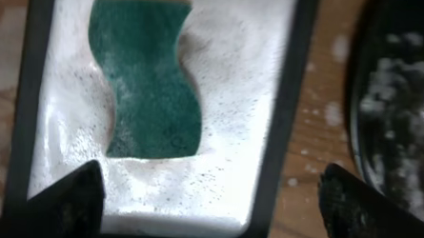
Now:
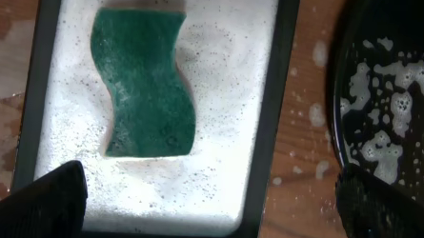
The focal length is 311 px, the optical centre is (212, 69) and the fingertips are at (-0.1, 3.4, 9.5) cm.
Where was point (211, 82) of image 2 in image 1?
[221, 74]
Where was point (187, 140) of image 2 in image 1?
[193, 140]
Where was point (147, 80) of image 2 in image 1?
[148, 77]
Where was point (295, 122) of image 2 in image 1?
[310, 121]
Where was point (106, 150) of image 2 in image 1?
[107, 151]
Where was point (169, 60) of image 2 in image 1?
[172, 55]
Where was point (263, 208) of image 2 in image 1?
[273, 209]
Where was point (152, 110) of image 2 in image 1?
[156, 110]
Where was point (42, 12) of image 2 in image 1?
[35, 0]
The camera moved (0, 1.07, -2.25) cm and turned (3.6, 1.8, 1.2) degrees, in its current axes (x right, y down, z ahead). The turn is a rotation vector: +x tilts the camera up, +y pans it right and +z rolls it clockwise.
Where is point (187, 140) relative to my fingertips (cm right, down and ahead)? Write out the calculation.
In image 1: (193, 140)
Lens distortion: small
Without the rotation = (193, 140) rotated by (-3.6, -1.8, -1.2) degrees = (184, 162)
Disparity in y = 162 - 140 = 22 px
Pixels from centre = 162 - 69 = 93 px
Depth = (focal length · move down - pixels from centre · move ahead) / disparity = (311 · 1.07 - 93 · (-2.25)) / 22 = (332.77 - (-209.25)) / 22 = 542.02 / 22 = 24.6 cm
Right of the camera = (x - centre x) · depth / focal length = (187 - 212) · 24.6 / 311 = -2.0 cm
Down from the camera = (y - centre y) · depth / focal length = (140 - 69) · 24.6 / 311 = 5.6 cm
Offset = (right, down, depth) - fingertips = (-2.0, 5.6, 24.6) - (-0.1, 3.4, 9.5) = (-1.9, 2.2, 15.1) cm
Between the fingers? no
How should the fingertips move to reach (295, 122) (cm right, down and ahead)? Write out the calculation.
In image 1: (310, 121)
Lens distortion: small
Without the rotation = (310, 121) rotated by (-3.6, -1.8, -1.2) degrees = (302, 139)
Disparity in y = 139 - 122 = 17 px
Pixels from centre = 139 - 69 = 70 px
Depth = (focal length · move down - pixels from centre · move ahead) / disparity = (311 · 1.07 - 70 · (-2.25)) / 17 = (332.77 - (-157.5)) / 17 = 490.27 / 17 = 28.8 cm
Right of the camera = (x - centre x) · depth / focal length = (295 - 212) · 28.8 / 311 = 7.7 cm
Down from the camera = (y - centre y) · depth / focal length = (122 - 69) · 28.8 / 311 = 4.9 cm
Offset = (right, down, depth) - fingertips = (7.7, 4.9, 28.8) - (-0.1, 3.4, 9.5) = (7.8, 1.5, 19.3) cm
Between the fingers? no
